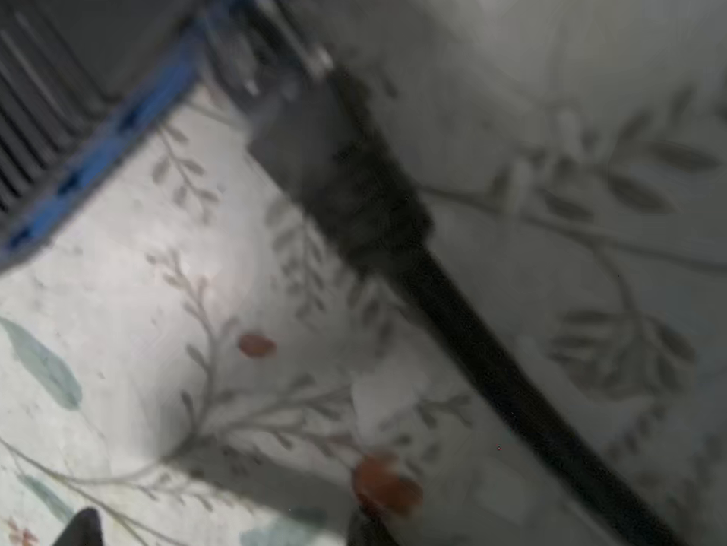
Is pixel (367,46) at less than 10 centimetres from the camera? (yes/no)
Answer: yes
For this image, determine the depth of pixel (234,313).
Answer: 8.8 centimetres
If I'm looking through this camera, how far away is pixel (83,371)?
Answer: 9.7 centimetres
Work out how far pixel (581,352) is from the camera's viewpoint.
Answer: 8.2 centimetres
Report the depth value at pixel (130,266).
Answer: 8.7 centimetres
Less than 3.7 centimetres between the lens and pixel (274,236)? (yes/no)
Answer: no
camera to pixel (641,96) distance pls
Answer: 7.0 centimetres
